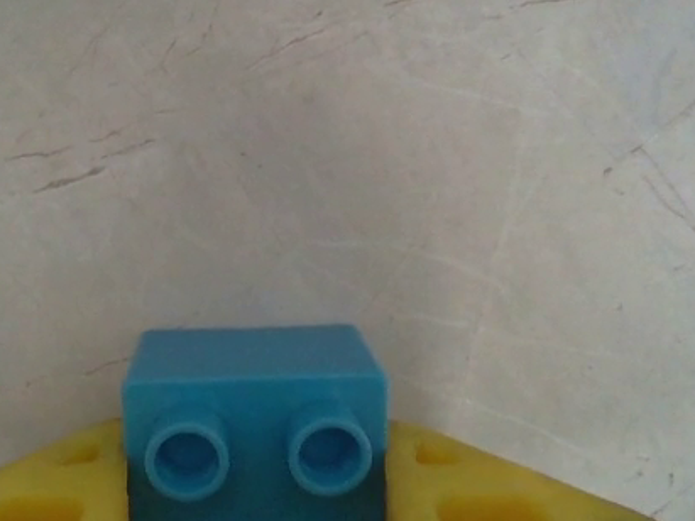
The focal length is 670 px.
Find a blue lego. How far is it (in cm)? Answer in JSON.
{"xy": [256, 425], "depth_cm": 7.8}
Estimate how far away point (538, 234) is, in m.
0.096
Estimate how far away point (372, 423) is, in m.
0.079
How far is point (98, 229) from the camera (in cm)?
9.3
